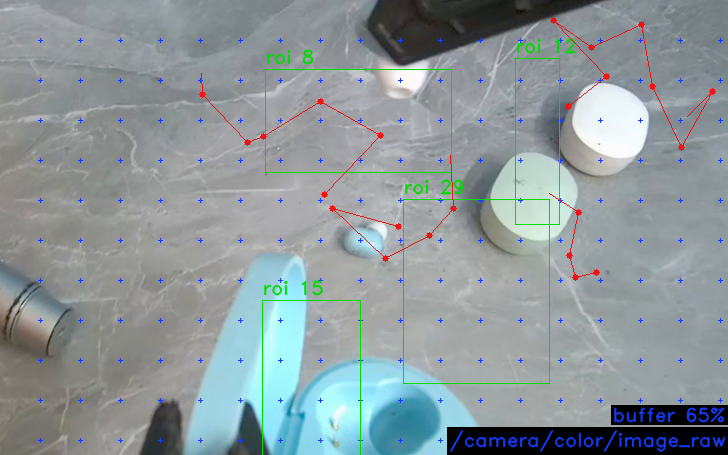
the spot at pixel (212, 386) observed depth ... 9.2 cm.
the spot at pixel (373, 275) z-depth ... 33.4 cm.
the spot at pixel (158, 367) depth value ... 28.2 cm.
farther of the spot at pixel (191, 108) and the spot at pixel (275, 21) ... The spot at pixel (275, 21).
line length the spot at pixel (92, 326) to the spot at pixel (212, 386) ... 23.0 cm.
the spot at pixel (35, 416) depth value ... 25.7 cm.
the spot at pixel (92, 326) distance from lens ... 28.2 cm.
